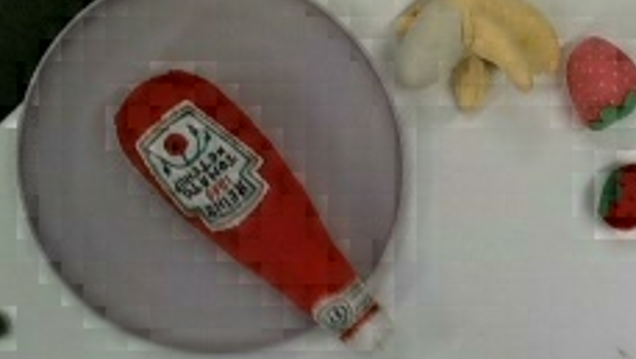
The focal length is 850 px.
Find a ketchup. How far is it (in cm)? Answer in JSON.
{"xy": [245, 201], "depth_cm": 49.5}
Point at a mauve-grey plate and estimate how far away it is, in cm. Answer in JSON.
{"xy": [95, 104], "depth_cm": 50.5}
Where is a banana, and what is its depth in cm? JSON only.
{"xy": [484, 34], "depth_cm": 52.4}
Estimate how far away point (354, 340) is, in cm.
53.5
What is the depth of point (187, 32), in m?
0.507
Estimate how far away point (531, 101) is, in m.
0.559
